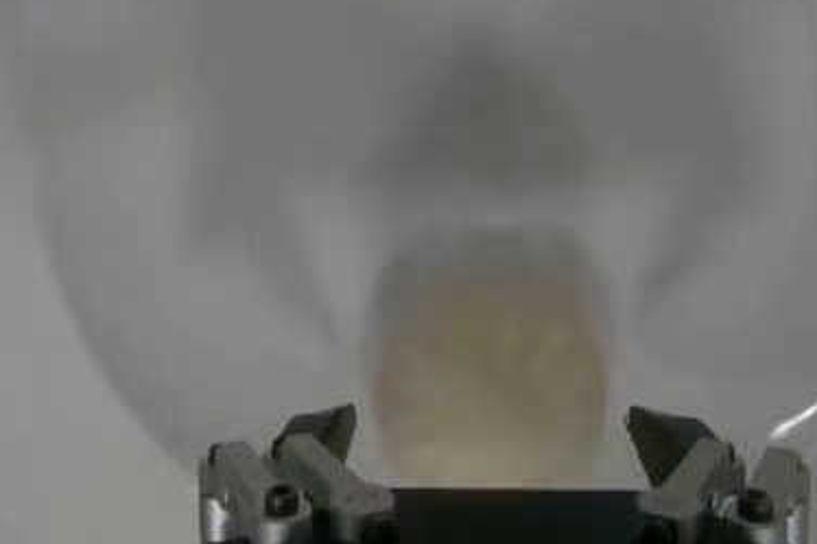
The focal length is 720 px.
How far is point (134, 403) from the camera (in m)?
0.246
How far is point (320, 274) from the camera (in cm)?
25.5
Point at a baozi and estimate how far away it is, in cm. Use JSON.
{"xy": [486, 361], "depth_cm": 26.6}
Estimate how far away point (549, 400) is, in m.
0.271
